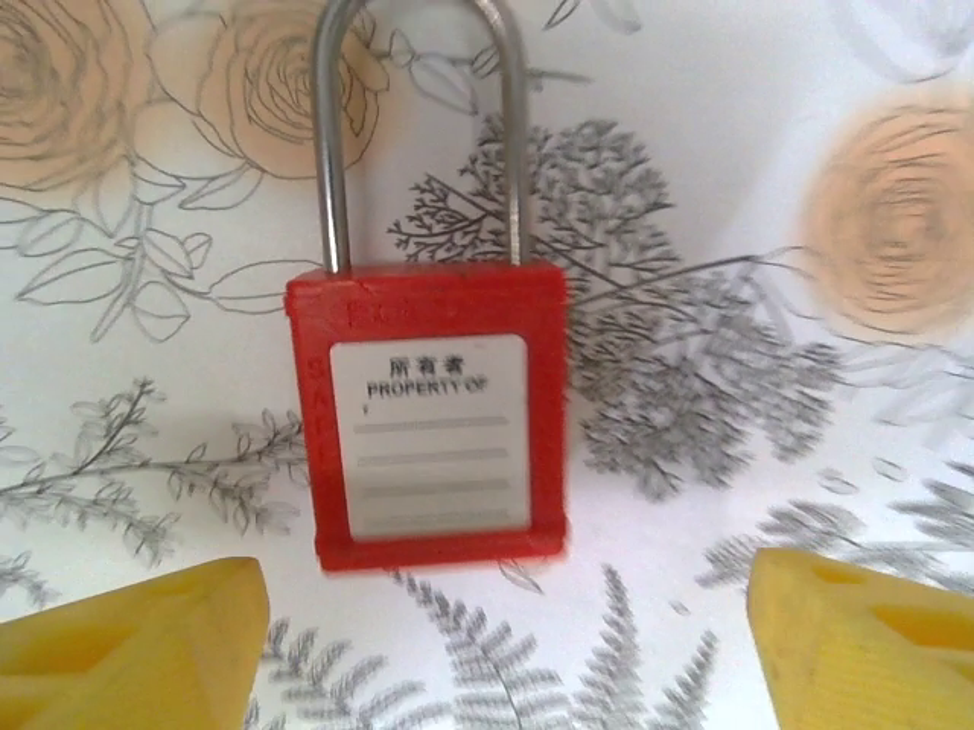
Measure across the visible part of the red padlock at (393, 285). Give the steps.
True span ≈ 3.7 cm
Endpoints: (289, 285), (565, 285)
Span in pixels = 565 - 289 = 276 px
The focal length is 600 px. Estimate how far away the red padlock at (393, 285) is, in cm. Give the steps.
Distance = focal length * true span / span in pixels = 600 * 3.7 / 276 = 8.0 cm
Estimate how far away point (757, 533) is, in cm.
11.6
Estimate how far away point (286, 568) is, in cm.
11.1
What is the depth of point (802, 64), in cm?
9.5
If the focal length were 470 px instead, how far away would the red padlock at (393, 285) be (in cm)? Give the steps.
Distance = focal length * true span / span in pixels = 470 * 3.7 / 276 = 6.3 cm
